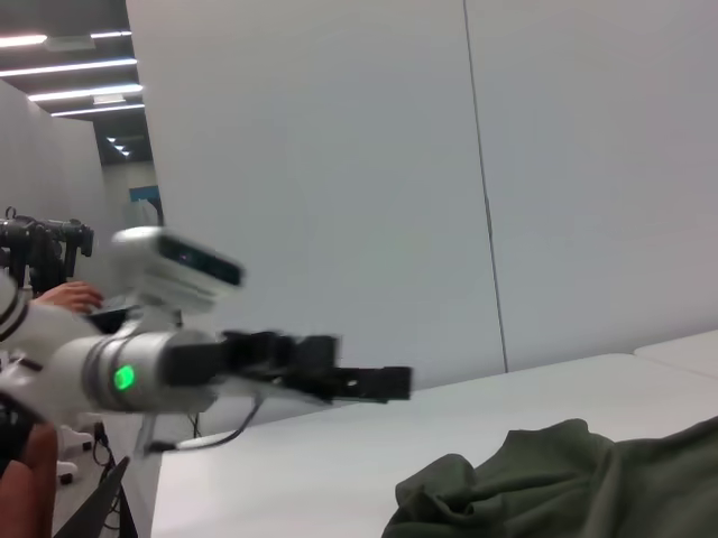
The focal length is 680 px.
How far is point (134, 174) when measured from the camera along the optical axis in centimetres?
502.6

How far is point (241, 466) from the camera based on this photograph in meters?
0.69

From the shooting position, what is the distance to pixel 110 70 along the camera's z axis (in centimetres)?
531.9

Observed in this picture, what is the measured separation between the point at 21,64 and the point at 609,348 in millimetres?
5458

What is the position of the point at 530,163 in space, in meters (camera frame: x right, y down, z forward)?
(0.215, -0.144, 0.895)

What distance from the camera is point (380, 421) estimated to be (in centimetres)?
76.6

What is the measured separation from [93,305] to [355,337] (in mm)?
975

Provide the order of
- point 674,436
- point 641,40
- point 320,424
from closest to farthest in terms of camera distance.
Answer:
point 674,436 → point 320,424 → point 641,40

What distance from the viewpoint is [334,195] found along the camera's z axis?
2.750 ft

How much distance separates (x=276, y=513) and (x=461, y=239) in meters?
0.45

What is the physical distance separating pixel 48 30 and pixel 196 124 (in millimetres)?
5229

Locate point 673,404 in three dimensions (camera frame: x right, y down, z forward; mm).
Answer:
(310, 133, 691)

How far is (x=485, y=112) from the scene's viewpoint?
87.3 centimetres

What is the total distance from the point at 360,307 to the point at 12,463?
123.5 centimetres

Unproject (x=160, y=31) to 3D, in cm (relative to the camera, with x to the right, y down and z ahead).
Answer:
(-23.1, -27.2, 77.5)

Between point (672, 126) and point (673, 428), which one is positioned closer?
point (673, 428)

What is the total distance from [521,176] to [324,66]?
0.953 feet

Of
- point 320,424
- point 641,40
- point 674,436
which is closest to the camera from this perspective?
point 674,436

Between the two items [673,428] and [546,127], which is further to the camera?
[546,127]

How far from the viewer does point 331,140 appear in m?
0.83

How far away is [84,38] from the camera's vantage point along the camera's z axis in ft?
17.38

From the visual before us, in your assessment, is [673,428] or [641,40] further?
[641,40]

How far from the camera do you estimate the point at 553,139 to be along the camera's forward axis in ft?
2.95
